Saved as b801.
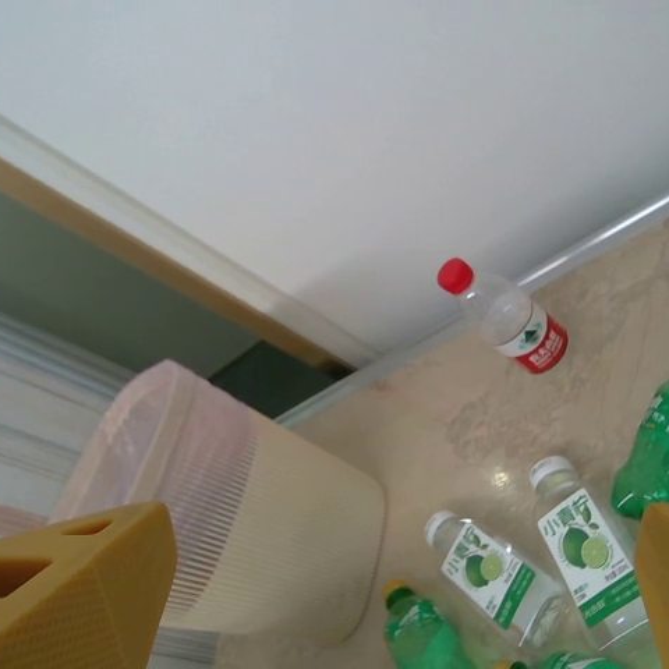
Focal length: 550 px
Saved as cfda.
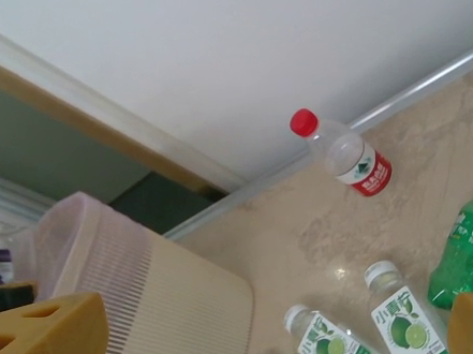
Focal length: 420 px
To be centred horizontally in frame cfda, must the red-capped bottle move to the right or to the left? left
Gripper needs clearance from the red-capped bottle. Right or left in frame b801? left
